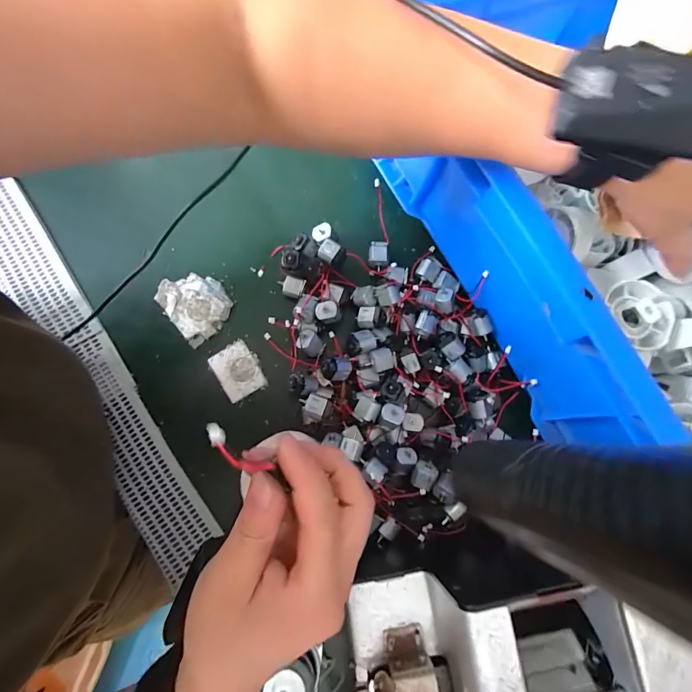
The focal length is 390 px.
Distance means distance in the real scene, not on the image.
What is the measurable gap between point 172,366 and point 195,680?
0.24 m

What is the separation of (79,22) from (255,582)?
0.24 meters

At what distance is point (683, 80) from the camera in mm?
144

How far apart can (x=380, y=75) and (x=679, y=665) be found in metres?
0.33

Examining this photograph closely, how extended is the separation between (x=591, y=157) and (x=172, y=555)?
0.38m

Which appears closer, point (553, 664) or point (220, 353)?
point (553, 664)

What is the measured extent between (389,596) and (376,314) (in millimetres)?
211

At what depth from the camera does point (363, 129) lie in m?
0.20

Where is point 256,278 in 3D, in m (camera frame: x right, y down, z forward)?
(-0.086, -0.065, 0.369)

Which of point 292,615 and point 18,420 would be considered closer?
point 292,615

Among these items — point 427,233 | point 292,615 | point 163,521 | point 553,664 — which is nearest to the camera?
point 292,615

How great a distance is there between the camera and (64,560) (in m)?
0.23

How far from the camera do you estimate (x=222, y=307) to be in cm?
35.5

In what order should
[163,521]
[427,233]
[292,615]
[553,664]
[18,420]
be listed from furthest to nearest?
1. [427,233]
2. [163,521]
3. [553,664]
4. [18,420]
5. [292,615]

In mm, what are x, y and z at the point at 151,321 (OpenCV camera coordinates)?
(-177, -22, 351)

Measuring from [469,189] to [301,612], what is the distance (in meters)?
0.27

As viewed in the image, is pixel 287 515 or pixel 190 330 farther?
pixel 190 330

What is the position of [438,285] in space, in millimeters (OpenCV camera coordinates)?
(87, -57, 362)

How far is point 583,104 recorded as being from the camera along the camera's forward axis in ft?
0.49

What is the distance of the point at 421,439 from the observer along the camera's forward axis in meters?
0.34

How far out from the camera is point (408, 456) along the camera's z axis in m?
0.33

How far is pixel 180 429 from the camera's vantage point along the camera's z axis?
0.34m

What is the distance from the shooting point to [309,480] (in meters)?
0.16
